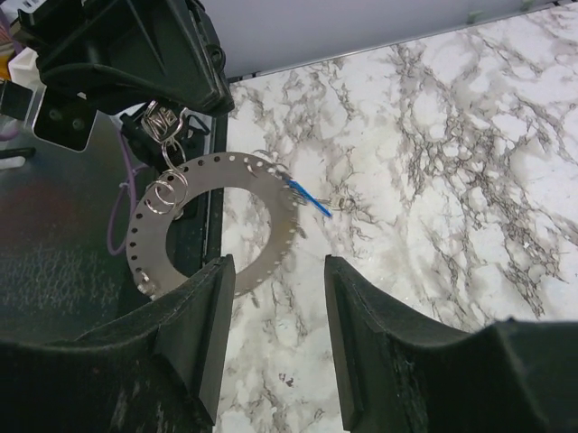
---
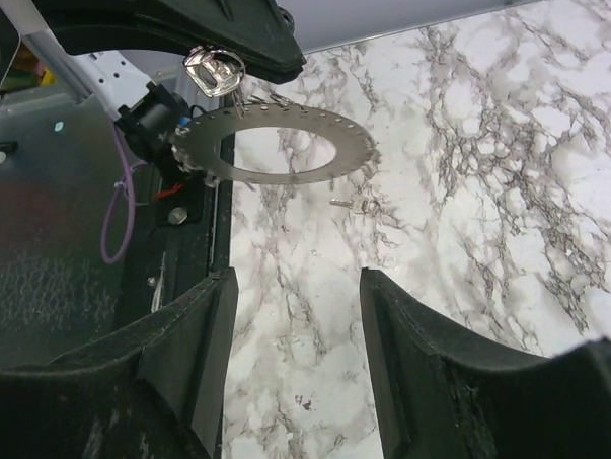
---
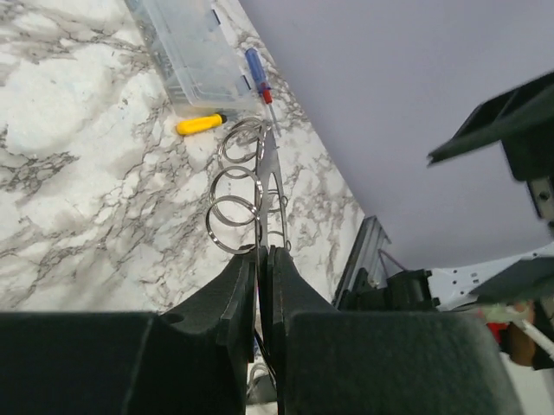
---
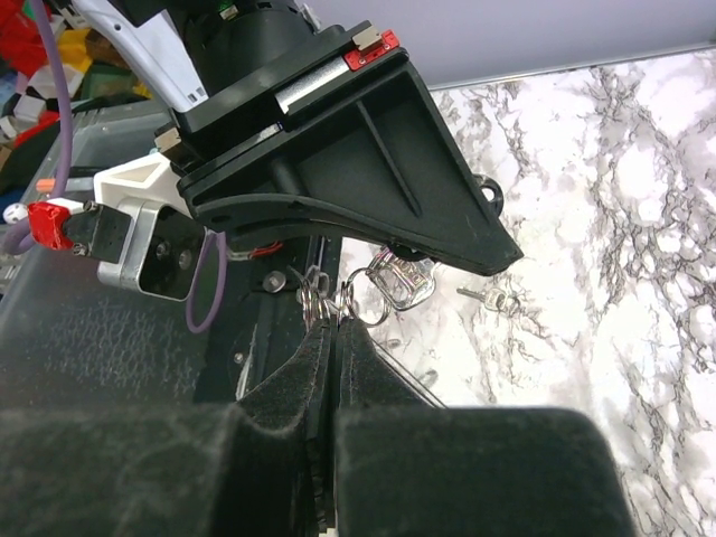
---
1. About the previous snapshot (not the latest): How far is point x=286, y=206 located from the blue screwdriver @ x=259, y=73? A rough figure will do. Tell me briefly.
About 0.27 meters, straight-line.
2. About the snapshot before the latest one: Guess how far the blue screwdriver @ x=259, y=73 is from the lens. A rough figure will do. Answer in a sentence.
It's 0.65 meters away.
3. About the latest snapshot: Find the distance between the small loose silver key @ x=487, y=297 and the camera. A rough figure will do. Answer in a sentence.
I'd say 0.47 meters.
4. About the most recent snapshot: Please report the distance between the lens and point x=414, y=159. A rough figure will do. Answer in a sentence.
Its depth is about 0.17 meters.
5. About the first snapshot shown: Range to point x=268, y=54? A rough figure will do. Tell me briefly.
0.76 meters from the camera.
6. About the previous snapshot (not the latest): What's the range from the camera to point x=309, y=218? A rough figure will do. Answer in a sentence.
It's roughly 0.63 meters from the lens.
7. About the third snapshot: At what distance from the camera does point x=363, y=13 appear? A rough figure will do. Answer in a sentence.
The depth is 0.68 meters.
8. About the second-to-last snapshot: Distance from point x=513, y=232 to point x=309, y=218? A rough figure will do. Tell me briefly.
Straight line: 0.50 meters.
